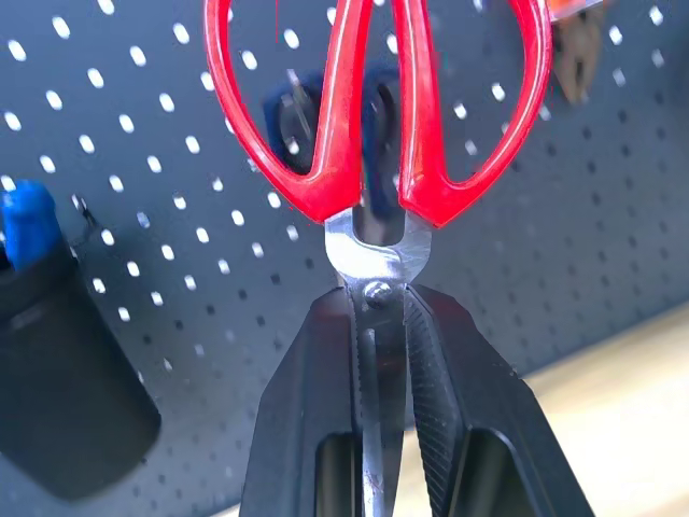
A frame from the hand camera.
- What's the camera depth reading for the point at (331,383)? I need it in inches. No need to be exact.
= 3
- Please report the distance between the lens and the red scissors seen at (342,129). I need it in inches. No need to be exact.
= 4
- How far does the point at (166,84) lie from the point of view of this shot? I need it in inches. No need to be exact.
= 8
